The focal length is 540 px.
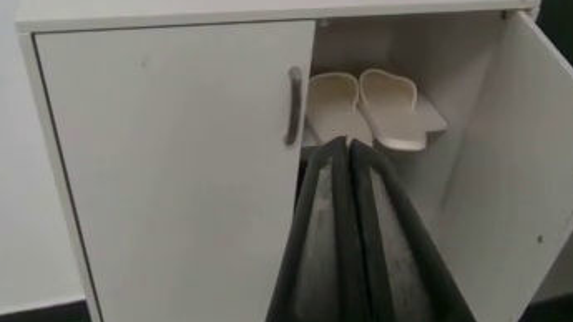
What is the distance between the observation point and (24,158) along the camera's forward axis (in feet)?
2.74

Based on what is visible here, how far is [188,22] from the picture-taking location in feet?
1.54

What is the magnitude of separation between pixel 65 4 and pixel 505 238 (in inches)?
21.99

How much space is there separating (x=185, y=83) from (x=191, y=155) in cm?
8.4

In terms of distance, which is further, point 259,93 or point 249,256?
point 249,256

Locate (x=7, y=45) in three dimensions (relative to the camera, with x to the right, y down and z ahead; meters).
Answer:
(-0.363, -0.150, 0.722)

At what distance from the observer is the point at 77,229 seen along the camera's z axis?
0.56 meters

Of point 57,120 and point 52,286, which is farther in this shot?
point 52,286

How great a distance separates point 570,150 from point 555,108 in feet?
0.15

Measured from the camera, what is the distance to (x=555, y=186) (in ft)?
1.88

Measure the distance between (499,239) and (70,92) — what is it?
1.749 feet

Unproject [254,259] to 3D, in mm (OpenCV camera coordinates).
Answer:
(-41, 129, 708)

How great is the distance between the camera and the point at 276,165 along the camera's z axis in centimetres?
60.9

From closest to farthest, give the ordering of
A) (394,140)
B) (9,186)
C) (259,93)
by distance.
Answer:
(259,93), (394,140), (9,186)

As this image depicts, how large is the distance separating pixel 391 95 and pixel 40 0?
1.514 ft

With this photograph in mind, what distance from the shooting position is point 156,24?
0.46m

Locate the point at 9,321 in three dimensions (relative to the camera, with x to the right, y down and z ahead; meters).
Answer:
(-0.528, 0.306, 1.037)

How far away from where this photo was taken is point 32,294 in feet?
3.35

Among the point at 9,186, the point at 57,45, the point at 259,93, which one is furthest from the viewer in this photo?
the point at 9,186

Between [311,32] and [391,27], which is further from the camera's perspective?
[391,27]

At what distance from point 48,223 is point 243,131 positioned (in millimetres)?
527

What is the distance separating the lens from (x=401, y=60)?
878 mm

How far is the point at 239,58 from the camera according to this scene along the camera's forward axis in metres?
0.51
